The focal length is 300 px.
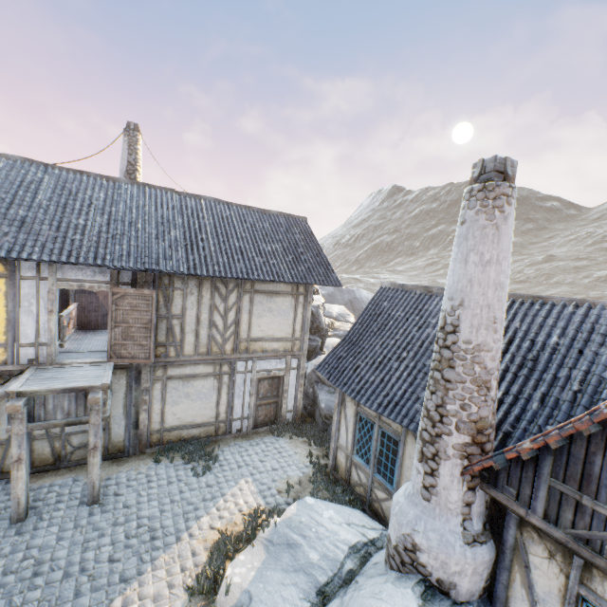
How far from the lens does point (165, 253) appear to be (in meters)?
9.22

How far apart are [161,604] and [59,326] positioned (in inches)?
455

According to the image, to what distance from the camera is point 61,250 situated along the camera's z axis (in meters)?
7.86

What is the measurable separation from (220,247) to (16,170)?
6.33 meters

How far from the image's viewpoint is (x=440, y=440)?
4.86 meters

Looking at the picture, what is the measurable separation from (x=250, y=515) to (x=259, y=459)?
2525 mm

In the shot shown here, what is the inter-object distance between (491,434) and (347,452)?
4.95 m

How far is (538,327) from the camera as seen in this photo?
20.2 feet

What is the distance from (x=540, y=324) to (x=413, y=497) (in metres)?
4.22

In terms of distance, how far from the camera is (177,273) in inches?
354

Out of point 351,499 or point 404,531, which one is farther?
point 351,499

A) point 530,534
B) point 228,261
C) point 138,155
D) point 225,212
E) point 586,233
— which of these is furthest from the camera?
point 586,233

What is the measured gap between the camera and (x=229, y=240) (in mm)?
11016

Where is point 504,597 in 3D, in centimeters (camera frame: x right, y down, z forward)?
(298, 437, 450)

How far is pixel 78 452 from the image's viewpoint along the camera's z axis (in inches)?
347

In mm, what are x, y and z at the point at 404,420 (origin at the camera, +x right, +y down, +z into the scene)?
(2214, 2567, 6652)

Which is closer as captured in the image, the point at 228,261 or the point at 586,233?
the point at 228,261

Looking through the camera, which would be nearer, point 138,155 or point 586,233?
point 138,155

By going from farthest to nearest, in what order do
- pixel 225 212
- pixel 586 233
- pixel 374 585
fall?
1. pixel 586 233
2. pixel 225 212
3. pixel 374 585

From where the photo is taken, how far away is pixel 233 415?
435 inches

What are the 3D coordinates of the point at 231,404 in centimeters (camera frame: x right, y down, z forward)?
(-258, 365, 1095)

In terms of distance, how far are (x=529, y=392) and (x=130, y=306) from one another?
32.2ft

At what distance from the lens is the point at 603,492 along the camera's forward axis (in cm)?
352
